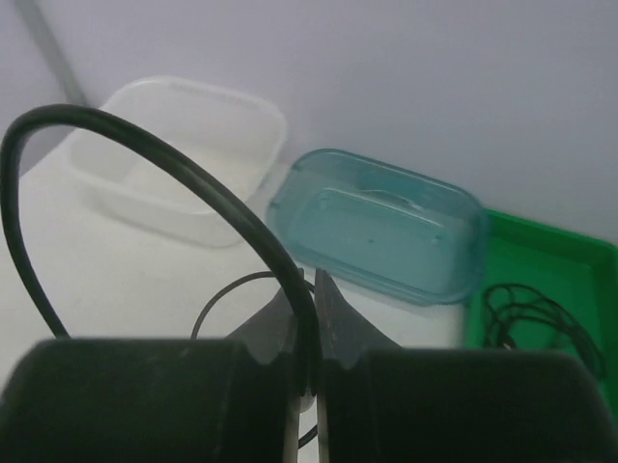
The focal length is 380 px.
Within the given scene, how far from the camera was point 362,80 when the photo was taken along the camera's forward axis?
1.980 ft

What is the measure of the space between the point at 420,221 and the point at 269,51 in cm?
41.8

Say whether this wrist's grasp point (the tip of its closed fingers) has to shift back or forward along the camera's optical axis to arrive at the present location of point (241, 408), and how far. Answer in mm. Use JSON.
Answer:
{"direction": "back", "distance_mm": 109}

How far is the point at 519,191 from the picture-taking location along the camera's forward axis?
66.2 centimetres

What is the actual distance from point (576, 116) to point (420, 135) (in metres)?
0.222

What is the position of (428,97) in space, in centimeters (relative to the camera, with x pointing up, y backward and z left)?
(21.8, -58.8, -18.5)

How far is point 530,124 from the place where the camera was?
0.563 metres

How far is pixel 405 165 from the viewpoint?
71.0 centimetres

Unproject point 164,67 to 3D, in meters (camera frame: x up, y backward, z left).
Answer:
(0.330, -0.728, 0.283)

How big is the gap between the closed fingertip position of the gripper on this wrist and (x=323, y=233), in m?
0.575

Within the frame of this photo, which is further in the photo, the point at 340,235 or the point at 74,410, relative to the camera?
the point at 340,235

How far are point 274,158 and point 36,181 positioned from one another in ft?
1.683

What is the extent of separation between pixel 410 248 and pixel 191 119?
1.666 ft

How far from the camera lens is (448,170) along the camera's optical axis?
0.682 meters

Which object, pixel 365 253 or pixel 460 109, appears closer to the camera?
pixel 460 109

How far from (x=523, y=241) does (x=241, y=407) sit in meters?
0.800

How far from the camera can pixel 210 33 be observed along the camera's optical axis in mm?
634

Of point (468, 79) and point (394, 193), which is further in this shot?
point (394, 193)

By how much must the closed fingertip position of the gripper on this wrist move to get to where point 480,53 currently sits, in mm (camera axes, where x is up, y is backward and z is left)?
(268, -362, -234)

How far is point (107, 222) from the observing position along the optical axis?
70.8 cm

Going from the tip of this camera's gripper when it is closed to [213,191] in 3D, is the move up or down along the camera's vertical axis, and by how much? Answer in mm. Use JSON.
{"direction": "up", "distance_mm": 28}

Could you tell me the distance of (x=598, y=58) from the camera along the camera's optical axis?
18.40 inches

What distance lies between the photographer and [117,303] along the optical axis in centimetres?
61.5

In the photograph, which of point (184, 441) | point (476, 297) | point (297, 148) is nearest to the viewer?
point (184, 441)

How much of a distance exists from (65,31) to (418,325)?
0.883 meters

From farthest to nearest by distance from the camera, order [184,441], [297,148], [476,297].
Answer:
[297,148] → [476,297] → [184,441]

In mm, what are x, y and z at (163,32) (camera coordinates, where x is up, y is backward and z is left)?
(365, -667, 262)
